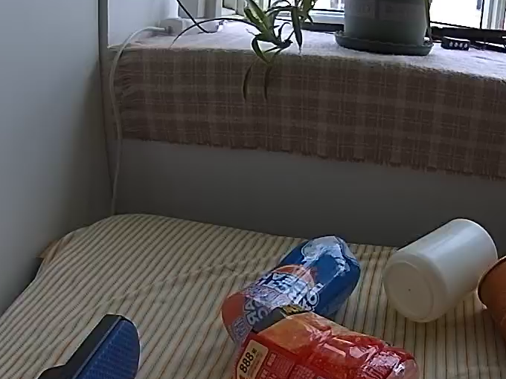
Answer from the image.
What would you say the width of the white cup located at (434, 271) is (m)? 0.06 m.
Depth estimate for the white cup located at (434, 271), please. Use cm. 37 cm.
